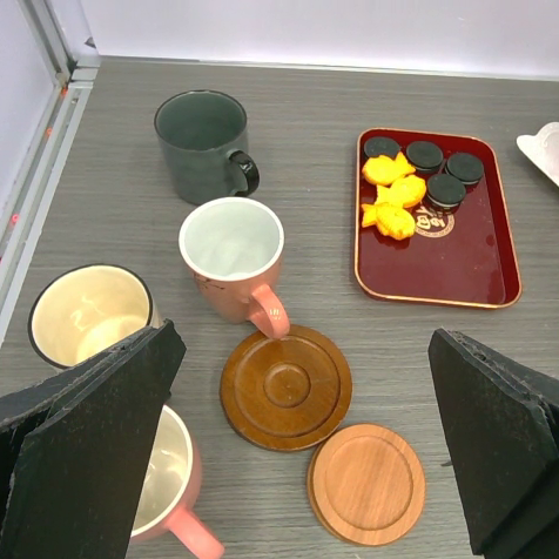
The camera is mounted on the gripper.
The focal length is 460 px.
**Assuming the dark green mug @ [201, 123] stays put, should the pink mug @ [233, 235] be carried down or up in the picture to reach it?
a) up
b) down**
a) up

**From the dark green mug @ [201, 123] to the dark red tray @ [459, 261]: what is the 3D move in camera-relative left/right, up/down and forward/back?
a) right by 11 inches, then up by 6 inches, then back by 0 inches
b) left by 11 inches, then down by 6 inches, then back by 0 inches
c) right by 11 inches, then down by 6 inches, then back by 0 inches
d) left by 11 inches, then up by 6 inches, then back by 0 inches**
c) right by 11 inches, then down by 6 inches, then back by 0 inches

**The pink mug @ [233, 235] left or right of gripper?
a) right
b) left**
b) left

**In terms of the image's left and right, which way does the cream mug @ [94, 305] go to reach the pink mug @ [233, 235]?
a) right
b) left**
a) right

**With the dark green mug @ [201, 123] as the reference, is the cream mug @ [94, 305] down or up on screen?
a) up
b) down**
b) down

